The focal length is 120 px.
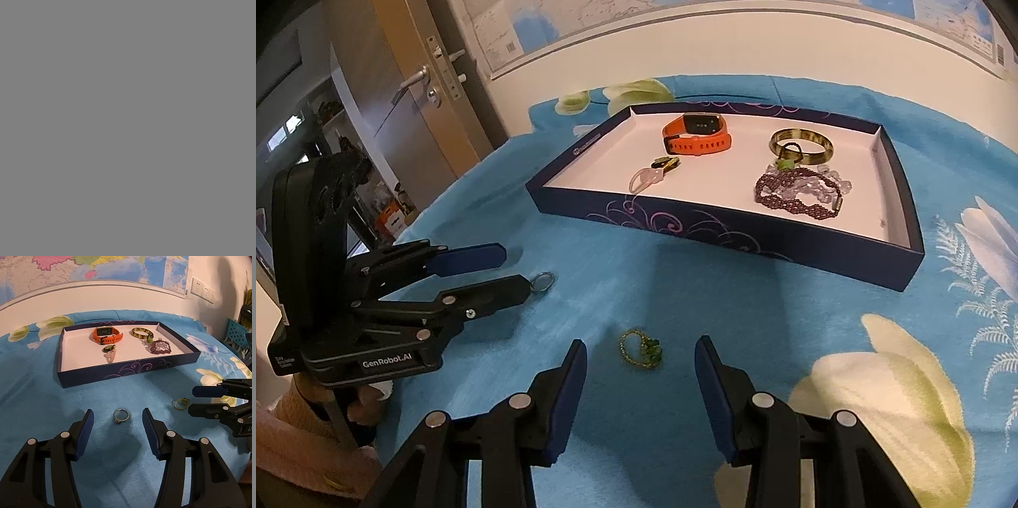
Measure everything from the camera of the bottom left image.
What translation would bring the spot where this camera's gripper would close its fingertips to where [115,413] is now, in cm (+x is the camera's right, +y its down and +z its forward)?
(-0.4, 0.6, 1.7)

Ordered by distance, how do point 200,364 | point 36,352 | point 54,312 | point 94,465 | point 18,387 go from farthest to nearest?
point 54,312
point 200,364
point 36,352
point 18,387
point 94,465

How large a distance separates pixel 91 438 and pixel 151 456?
2.74 inches

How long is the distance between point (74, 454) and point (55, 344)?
265mm

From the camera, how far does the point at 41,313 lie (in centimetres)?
25.8

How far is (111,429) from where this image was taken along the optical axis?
13.1 centimetres

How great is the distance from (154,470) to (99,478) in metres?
0.06

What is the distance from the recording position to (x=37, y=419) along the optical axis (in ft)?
0.39

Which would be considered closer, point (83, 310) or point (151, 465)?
point (151, 465)

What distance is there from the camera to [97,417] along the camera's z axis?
5.49 inches

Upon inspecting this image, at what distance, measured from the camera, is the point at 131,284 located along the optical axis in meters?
0.30

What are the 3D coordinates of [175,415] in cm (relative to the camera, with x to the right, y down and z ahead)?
(7.1, 4.7, 15.3)

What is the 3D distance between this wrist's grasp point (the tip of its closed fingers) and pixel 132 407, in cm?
3.2

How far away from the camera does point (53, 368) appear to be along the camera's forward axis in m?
0.19

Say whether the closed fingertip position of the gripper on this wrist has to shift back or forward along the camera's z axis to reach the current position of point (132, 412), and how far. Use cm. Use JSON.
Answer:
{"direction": "forward", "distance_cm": 2.0}

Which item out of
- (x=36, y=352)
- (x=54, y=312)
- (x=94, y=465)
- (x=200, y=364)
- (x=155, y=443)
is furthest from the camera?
(x=54, y=312)

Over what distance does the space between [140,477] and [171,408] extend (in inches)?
4.05

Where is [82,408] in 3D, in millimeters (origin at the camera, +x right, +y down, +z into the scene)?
(-56, 34, 145)

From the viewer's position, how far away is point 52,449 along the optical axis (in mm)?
55

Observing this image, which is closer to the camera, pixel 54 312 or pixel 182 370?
pixel 182 370

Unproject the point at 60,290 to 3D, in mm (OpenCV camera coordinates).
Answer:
(-191, -278, 236)

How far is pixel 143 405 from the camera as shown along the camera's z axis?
0.526ft

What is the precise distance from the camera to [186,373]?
0.727ft

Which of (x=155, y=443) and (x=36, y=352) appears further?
(x=36, y=352)

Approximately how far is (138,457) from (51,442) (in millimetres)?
91

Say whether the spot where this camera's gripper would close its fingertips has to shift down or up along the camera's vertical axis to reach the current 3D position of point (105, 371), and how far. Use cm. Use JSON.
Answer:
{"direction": "up", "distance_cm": 4.9}

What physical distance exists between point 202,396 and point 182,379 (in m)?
0.06
